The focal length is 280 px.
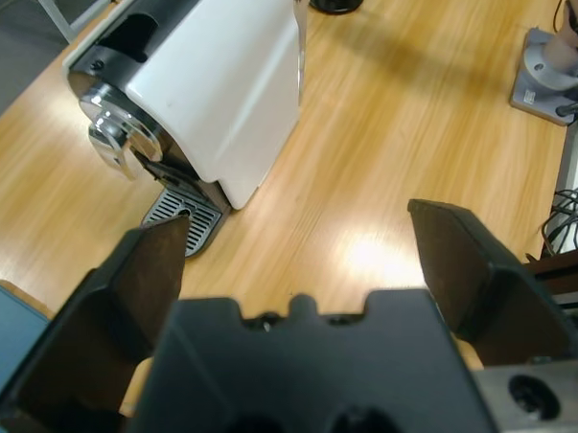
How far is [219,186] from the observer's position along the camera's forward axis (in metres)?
0.317

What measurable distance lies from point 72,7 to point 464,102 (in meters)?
2.240

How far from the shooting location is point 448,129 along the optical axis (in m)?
0.432

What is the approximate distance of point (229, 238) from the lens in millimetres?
376

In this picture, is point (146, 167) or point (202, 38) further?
point (146, 167)

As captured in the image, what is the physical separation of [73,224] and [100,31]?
273 mm

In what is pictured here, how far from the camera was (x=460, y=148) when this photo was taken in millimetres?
419

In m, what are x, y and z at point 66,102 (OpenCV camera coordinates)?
(-0.345, -0.177, 0.461)

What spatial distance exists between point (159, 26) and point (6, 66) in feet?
6.818

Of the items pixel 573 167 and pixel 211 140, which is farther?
pixel 573 167

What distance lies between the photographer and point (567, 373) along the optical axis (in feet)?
0.146

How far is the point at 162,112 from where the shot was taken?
0.665ft

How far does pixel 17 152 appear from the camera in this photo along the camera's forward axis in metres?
0.428

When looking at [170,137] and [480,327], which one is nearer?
[480,327]

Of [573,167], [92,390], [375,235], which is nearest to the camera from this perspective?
[92,390]

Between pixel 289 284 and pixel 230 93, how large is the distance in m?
0.219

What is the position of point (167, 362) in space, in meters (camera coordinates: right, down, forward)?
(-0.021, 0.025, 0.048)

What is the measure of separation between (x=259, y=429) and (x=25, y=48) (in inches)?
91.78

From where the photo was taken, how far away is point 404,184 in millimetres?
399

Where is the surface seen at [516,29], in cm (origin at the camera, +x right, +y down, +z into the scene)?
(41.0, -33.8, 51.1)

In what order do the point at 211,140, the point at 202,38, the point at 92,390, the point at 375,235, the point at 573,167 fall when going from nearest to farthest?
the point at 92,390 → the point at 202,38 → the point at 211,140 → the point at 375,235 → the point at 573,167

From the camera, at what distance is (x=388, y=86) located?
464mm

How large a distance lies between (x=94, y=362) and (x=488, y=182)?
47.4cm
